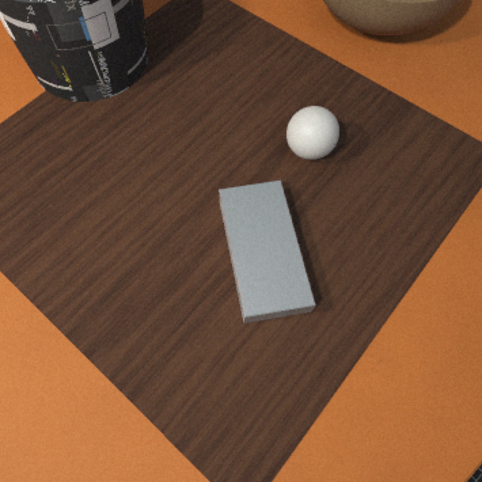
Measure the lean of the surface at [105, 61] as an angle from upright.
3 degrees
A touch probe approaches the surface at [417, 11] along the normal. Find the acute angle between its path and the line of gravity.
86 degrees
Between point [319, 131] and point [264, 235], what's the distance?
8.7 cm
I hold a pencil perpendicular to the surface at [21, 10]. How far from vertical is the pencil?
90 degrees
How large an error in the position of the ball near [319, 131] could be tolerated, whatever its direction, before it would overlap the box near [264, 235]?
2.8 cm
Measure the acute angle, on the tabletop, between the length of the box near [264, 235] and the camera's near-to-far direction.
15 degrees
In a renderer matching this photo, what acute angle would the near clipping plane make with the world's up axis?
64 degrees
